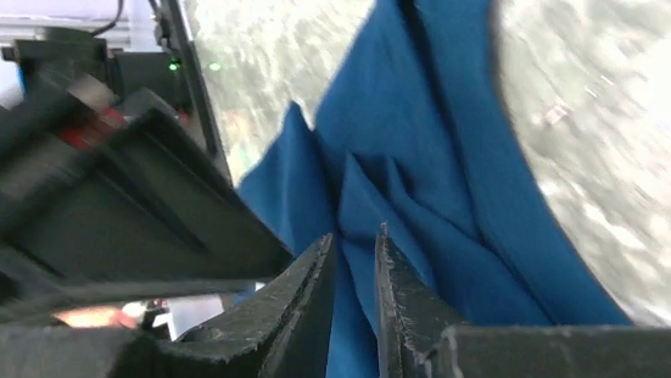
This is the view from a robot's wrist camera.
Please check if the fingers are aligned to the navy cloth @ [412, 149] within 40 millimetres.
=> yes
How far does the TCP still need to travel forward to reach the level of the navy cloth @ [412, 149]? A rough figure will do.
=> 5 centimetres
